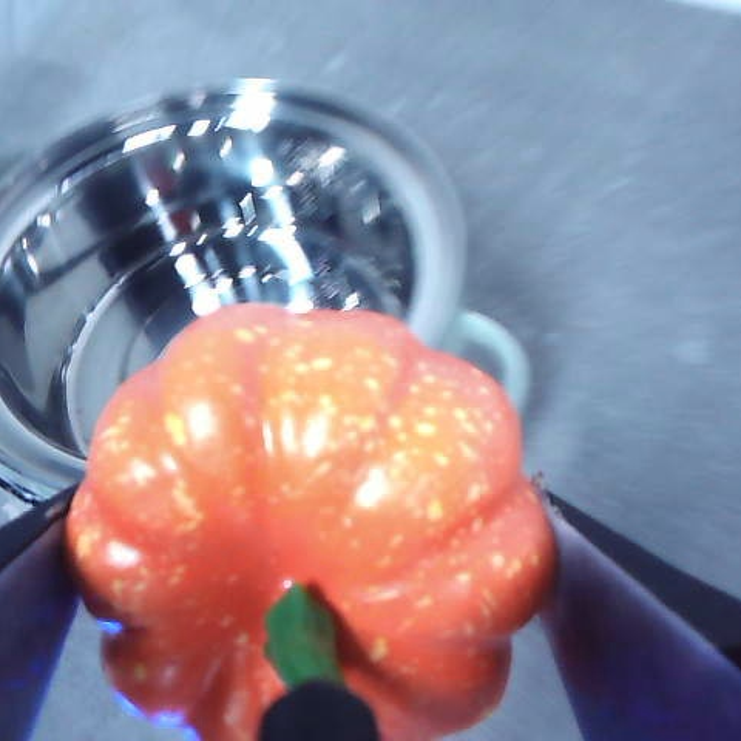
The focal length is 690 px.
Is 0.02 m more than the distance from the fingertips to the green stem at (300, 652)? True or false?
False
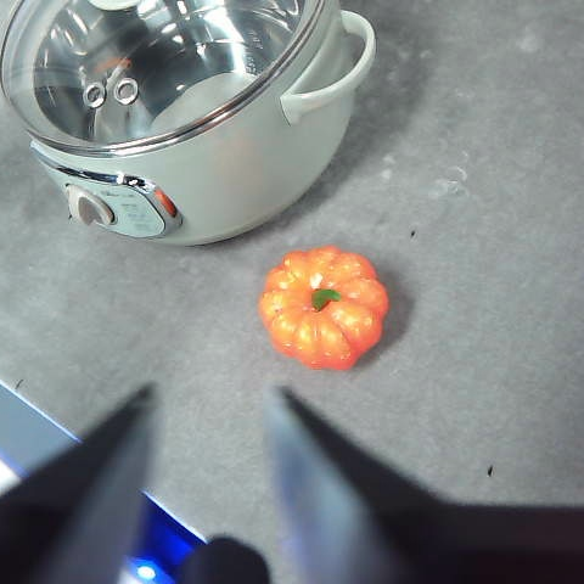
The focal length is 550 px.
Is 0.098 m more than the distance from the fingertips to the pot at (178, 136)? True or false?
False
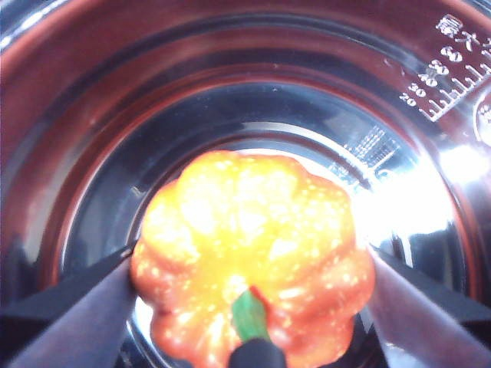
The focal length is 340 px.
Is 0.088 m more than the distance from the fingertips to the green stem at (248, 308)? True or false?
True
